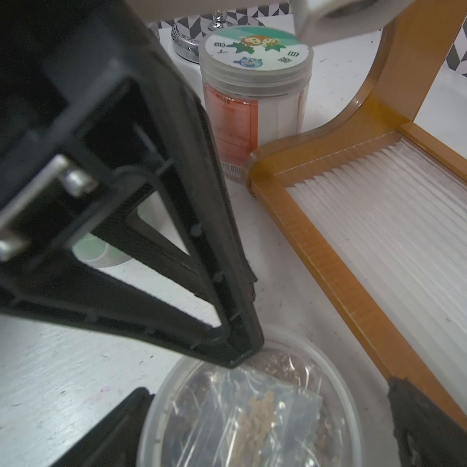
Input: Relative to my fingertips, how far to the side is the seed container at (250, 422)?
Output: Best guess: 0.005 m left.
